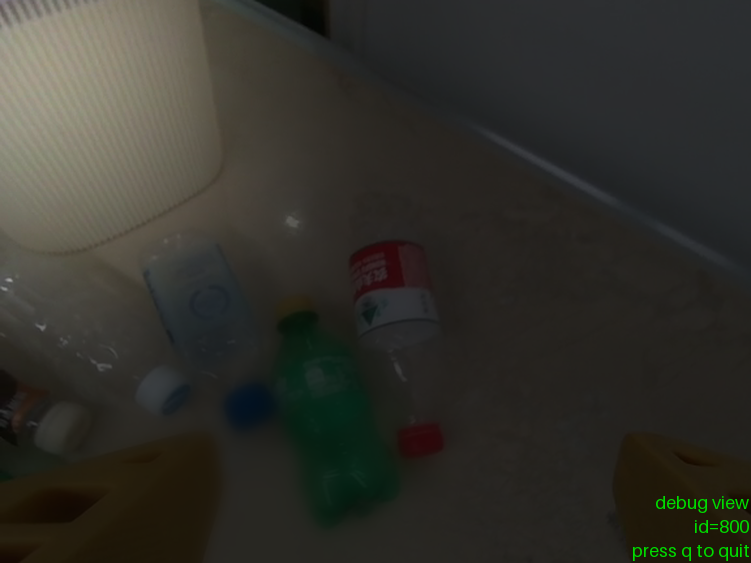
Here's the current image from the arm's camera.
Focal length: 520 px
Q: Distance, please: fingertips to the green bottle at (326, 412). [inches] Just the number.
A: 9.6
